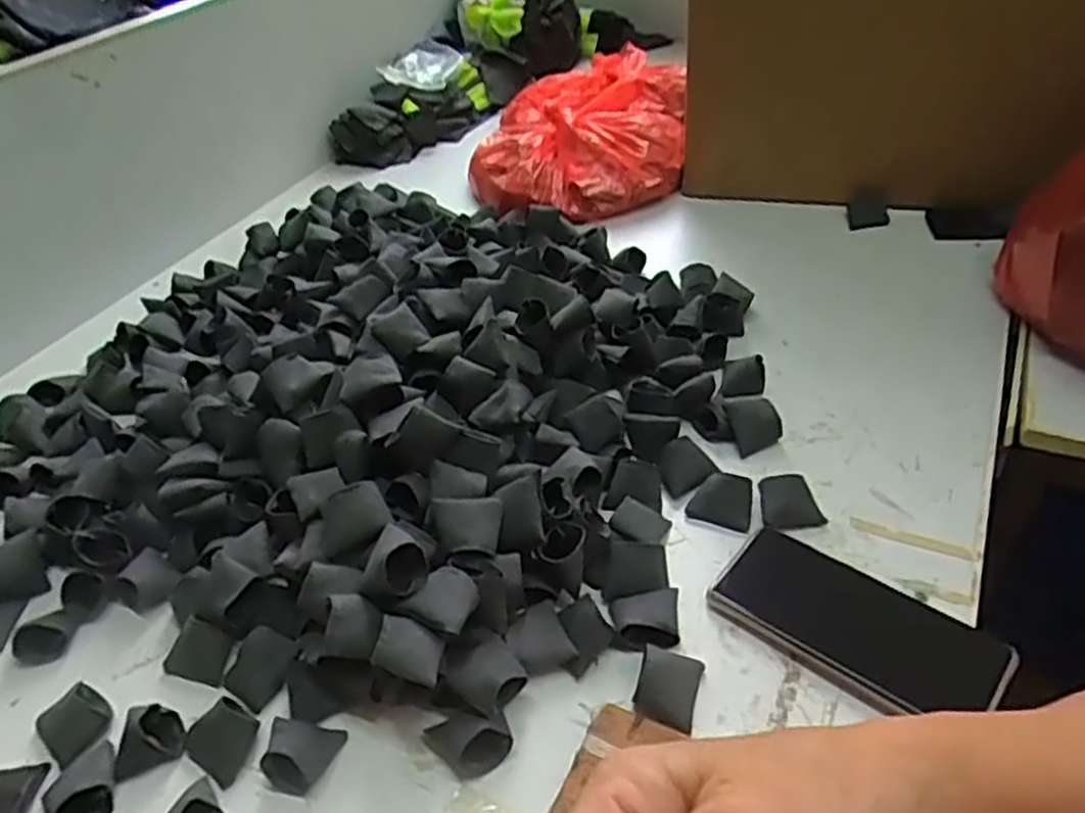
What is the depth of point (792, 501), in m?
0.52
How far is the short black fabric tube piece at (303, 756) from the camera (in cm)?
43.0
